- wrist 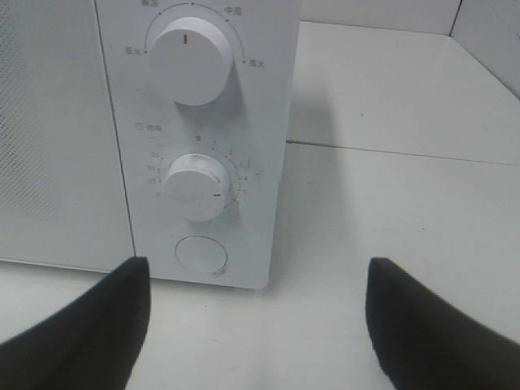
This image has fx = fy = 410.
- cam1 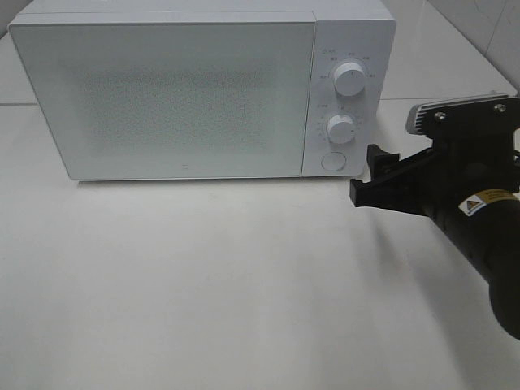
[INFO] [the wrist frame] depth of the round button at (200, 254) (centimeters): 28
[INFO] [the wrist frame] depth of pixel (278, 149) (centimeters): 23
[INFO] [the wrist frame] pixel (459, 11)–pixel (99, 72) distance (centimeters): 98
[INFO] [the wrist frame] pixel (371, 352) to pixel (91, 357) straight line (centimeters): 24
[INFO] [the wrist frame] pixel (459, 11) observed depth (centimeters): 95
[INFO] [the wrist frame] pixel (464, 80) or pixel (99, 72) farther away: pixel (464, 80)
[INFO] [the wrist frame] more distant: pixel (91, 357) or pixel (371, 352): pixel (371, 352)
